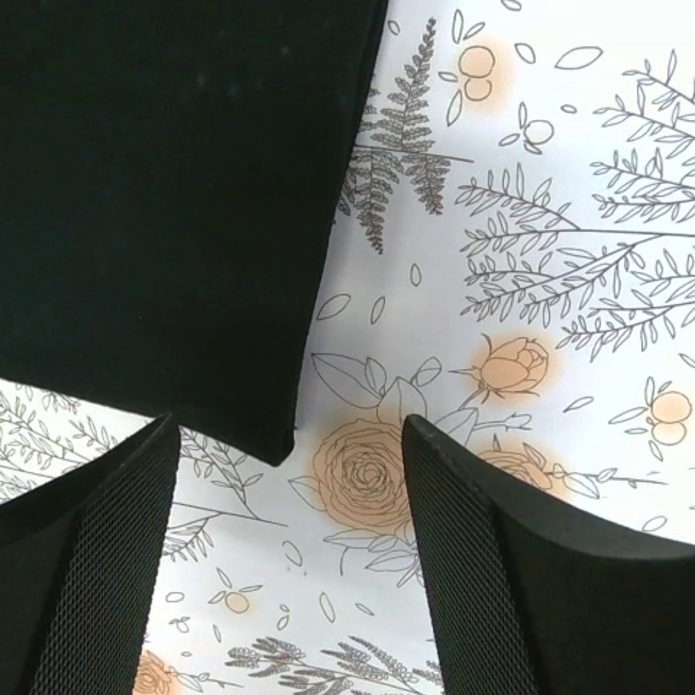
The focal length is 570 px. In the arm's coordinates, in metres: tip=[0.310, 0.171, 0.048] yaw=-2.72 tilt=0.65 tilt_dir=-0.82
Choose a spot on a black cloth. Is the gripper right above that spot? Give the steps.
Black cloth: pixel (86, 191)
Spot straight below the gripper: (316, 386)
Offset right in the image ~ -0.071 m
Offset up in the image ~ 0.059 m
Image right, in the arm's axes = (cos(yaw), sin(yaw)) = (cos(-2.72), sin(-2.72)) = (-0.912, -0.409)
Image up, in the arm's axes = (-sin(yaw), cos(yaw)) = (0.409, -0.912)
Move = offset right * image right + offset up * image up = -0.071 * (-0.912, -0.409) + 0.059 * (0.409, -0.912) = (0.089, -0.025) m
Target = tip + move = (0.310, 0.171) + (0.089, -0.025) = (0.399, 0.146) m
Length of the move = sqrt(0.089**2 + (-0.025)**2) = 0.092 m
Lined up (within 0.02 m)? 0.092 >= 0.02, so no
